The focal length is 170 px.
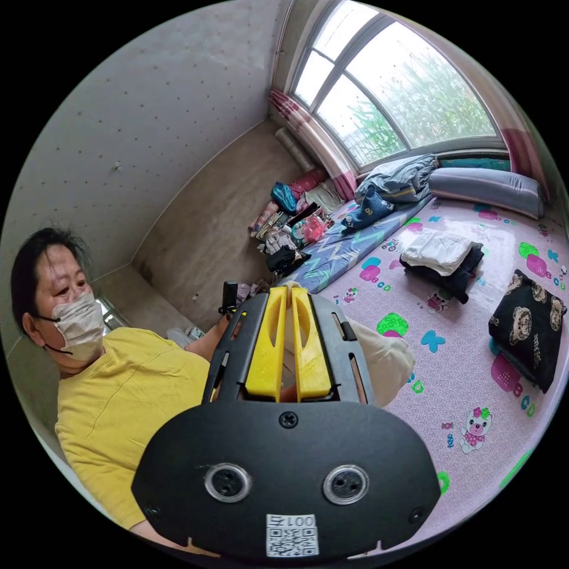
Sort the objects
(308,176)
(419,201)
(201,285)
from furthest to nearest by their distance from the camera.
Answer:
1. (201,285)
2. (308,176)
3. (419,201)

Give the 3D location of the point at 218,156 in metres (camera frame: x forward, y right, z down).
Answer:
(2.641, -1.407, -2.747)

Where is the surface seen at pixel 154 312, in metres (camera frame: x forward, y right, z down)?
(2.992, -2.919, 0.502)

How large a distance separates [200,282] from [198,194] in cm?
192.5

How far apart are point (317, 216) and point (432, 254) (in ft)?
5.163

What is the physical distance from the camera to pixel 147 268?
3.182 metres

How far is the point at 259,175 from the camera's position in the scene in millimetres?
2905

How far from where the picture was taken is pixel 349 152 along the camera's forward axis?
2090mm

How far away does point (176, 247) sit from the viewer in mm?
3143

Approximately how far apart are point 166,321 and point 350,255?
382.6cm

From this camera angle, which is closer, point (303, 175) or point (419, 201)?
point (419, 201)

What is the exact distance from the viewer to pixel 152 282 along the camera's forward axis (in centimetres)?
331.2

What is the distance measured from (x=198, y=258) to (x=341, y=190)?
314.0 cm

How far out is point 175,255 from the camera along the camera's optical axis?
10.462ft

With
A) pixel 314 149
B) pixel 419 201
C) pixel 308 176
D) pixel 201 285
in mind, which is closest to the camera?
pixel 419 201

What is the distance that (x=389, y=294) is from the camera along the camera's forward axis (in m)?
0.788

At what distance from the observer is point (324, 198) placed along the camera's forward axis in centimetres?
263.9

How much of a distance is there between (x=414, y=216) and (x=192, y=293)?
13.559 ft

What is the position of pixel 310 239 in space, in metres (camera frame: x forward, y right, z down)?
(1.955, 0.292, -0.609)

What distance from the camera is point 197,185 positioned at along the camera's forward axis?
9.151 ft

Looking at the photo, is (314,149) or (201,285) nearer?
(314,149)

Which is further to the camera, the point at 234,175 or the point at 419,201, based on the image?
the point at 234,175

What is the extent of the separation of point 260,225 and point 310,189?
113.7 centimetres
